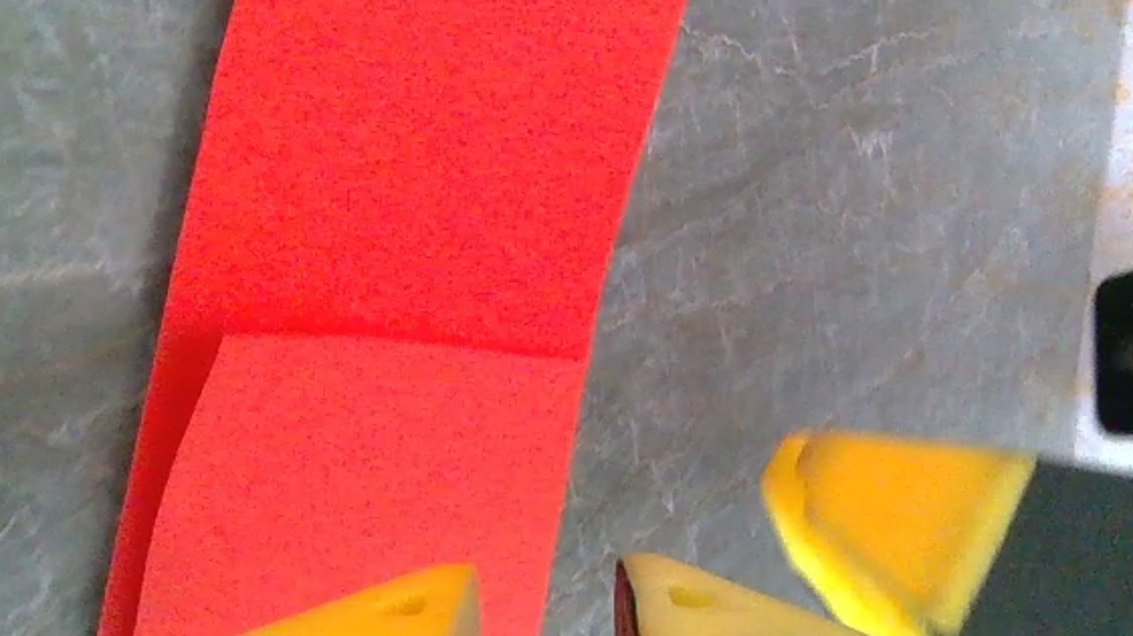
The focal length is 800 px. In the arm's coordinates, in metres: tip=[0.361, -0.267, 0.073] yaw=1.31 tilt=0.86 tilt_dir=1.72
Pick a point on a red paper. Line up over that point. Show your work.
Red paper: pixel (344, 463)
Where the gripper would land: (294, 477)
Gap right in the image ≈ 0.009 m
Gap up in the image ≈ 0.000 m
Image right, in the arm's axes = (cos(yaw), sin(yaw)) = (cos(1.31), sin(1.31)) = (0.258, 0.966)
Image up, in the arm's axes = (-sin(yaw), cos(yaw)) = (-0.966, 0.258)
Move = gap right × image right + gap up × image up = 0.009 × (0.258, 0.966) + 0.000 × (-0.966, 0.258) = (0.002, 0.009) m
Target = tip + move = (0.361, -0.267) + (0.002, 0.009) = (0.363, -0.258) m
Length of the move = √(0.002² + 0.009²) = 0.009 m
Already lined up (within 0.02 m)? 0.009 < 0.02, so yes
